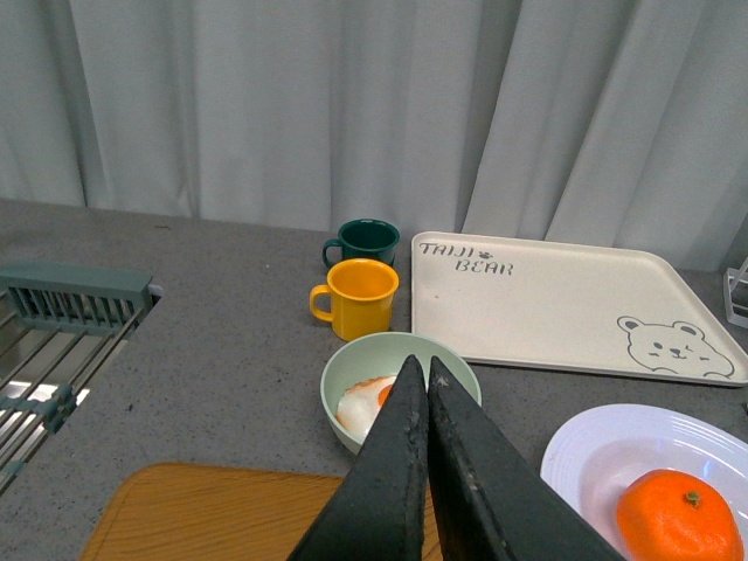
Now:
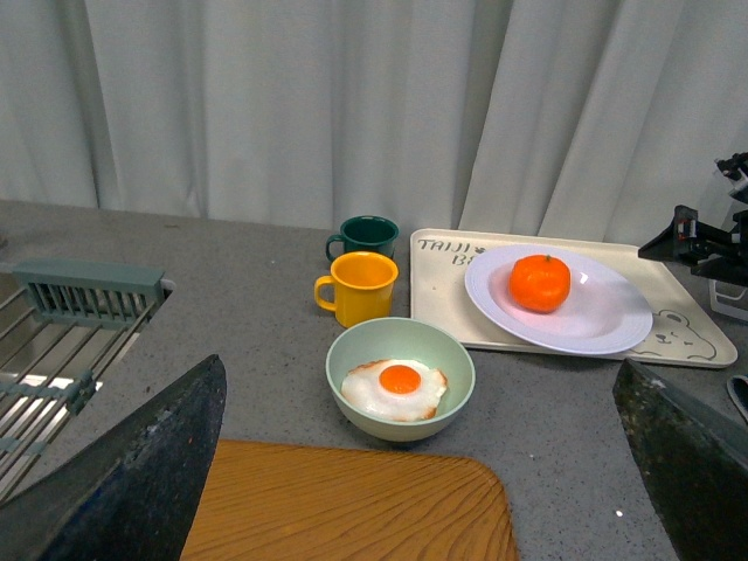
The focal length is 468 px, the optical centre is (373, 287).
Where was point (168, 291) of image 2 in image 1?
[157, 297]
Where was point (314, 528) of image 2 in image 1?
out of view
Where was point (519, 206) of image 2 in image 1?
[526, 209]
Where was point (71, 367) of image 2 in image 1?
[56, 374]
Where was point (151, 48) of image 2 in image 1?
[138, 39]
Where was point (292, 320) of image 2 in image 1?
[286, 331]
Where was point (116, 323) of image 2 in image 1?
[102, 329]
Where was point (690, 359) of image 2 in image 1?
[706, 376]
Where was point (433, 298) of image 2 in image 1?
[435, 307]
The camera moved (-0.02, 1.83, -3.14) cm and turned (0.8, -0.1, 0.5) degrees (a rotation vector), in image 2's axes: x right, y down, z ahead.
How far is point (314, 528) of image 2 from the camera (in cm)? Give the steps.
Same point in image 1: out of view, so can't triangulate
Depth ≈ 33.6 cm
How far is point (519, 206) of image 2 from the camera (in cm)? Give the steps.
Same point in image 1: (526, 209)
Lens distortion: small
With the camera's turn undone = (526, 209) rotated by (-0.8, 0.1, -0.5) degrees = (526, 214)
Shift in y = 214 - 206 = 8 px, too small to triangulate
Depth ≈ 71.2 cm
